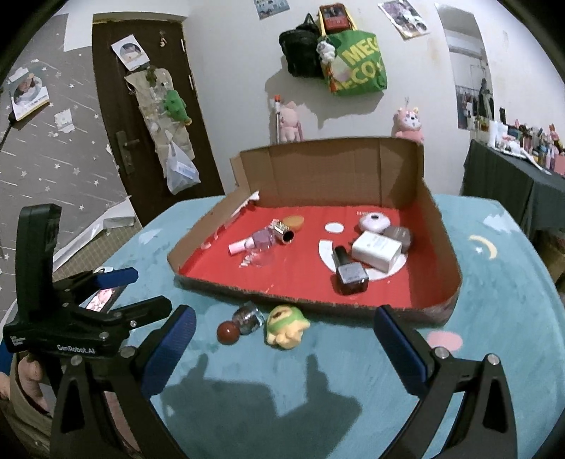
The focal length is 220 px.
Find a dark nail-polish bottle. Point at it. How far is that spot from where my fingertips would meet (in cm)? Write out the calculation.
Where the fingertips would meet: pixel (284, 304), depth ≈ 12.9 cm
Dark nail-polish bottle: pixel (352, 274), depth ≈ 24.1 cm
Forward = object depth − fingertip depth = 24.1 − 12.9 = 11.2 cm
Right of the fingertips ≈ 7.9 cm
Down from the fingertips ≈ -0.2 cm
Straight-line distance = √(forward² + right² + down²) = √(11.2² + 7.9² + (-0.2)²) = 13.7 cm
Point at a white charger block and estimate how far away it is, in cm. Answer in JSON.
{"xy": [377, 250], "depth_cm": 25.8}
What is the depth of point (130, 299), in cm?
31.3
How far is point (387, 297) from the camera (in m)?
0.227
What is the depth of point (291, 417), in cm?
14.5
